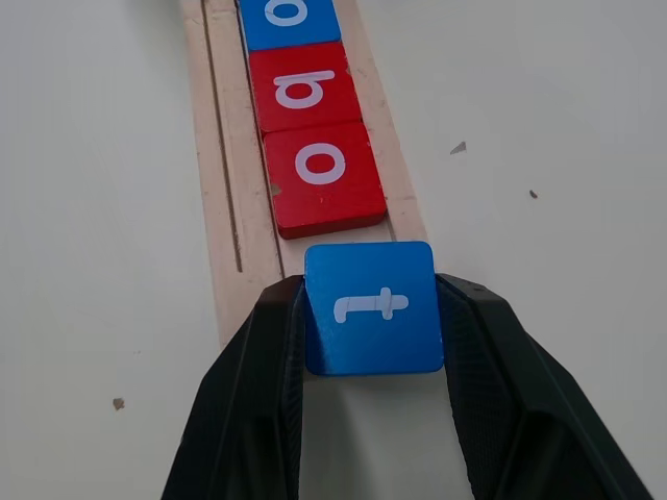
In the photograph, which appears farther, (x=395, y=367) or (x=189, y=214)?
(x=189, y=214)

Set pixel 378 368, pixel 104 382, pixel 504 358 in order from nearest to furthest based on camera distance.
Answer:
1. pixel 504 358
2. pixel 378 368
3. pixel 104 382

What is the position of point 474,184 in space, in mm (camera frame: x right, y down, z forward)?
(52, -23, 144)

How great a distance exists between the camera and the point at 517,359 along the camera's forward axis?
0.065 metres

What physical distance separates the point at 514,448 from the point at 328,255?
5.3 centimetres

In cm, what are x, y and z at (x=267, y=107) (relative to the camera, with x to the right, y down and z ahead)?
(-1.9, -4.4, 12.8)

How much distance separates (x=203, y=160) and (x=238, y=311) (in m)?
0.053

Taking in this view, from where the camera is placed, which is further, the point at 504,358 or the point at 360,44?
the point at 360,44

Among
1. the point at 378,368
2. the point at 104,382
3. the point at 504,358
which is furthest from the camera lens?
the point at 104,382

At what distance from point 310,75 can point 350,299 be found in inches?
3.08

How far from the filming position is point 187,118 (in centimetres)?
14.8

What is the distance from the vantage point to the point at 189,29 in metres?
0.152

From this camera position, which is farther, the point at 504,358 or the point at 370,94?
the point at 370,94

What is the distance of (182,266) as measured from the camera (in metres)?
0.131

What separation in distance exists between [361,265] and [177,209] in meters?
0.072

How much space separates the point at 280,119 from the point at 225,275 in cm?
5.1

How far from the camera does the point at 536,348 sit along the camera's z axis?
0.222 ft

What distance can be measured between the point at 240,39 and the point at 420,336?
0.400ft

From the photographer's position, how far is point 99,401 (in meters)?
0.121

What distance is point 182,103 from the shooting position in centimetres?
15.0

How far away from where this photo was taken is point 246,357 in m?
0.068

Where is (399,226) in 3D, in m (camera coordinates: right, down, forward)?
(0.023, -0.007, 0.130)

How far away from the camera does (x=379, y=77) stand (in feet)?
0.501
